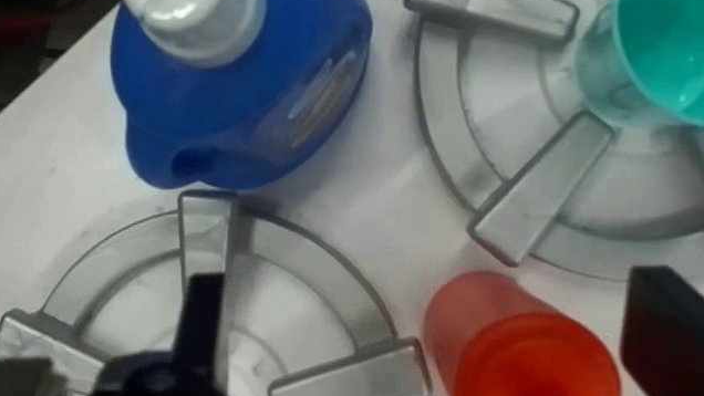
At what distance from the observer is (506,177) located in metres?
0.255

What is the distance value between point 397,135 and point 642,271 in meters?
0.115

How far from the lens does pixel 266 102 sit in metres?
0.178

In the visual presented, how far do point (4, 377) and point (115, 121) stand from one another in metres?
0.179

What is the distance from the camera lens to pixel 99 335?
0.269 meters

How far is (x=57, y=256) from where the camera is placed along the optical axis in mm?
276

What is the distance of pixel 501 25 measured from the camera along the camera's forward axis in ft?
0.780

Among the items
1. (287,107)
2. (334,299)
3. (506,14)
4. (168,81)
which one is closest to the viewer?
(168,81)

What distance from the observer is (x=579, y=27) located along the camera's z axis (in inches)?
9.71

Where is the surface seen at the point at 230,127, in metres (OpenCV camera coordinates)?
(-0.027, -0.015, 0.178)

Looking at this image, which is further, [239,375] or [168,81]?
[239,375]

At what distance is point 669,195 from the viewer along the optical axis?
0.817ft

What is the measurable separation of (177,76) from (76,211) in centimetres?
12.8

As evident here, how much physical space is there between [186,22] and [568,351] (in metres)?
0.103

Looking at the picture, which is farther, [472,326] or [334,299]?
[334,299]

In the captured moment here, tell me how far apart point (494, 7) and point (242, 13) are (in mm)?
104

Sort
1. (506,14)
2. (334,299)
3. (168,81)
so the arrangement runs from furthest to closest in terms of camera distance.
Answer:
(334,299) > (506,14) > (168,81)

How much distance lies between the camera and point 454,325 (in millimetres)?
210

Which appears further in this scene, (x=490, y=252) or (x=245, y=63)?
(x=490, y=252)

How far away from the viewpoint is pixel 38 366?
0.112 m

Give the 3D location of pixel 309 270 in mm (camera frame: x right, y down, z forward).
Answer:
(-14, 23, 257)

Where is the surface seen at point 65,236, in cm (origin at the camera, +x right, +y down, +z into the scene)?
(-10.0, 1.3, 27.5)

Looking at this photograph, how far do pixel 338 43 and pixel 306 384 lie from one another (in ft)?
0.339
